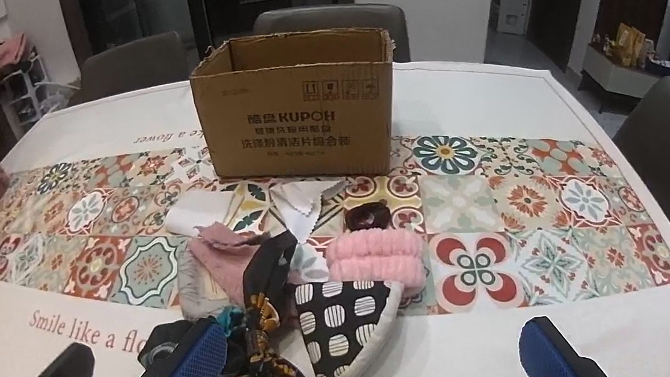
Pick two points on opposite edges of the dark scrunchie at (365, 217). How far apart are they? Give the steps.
Actual span ≈ 5.0 cm
Opposite edges: (344, 217), (390, 214)
Span in the image = √((390 − 344)² + (217 − 214)²) = 46 px
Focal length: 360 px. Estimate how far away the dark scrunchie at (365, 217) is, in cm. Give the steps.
Distance = focal length × actual span ÷ span in the image = 360 × 5.0 ÷ 46 = 39.1 cm
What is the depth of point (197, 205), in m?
0.408
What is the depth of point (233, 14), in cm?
294.3
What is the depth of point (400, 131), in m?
0.523
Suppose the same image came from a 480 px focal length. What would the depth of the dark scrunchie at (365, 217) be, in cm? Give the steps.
Distance = focal length × actual span ÷ span in the image = 480 × 5.0 ÷ 46 = 52.2 cm
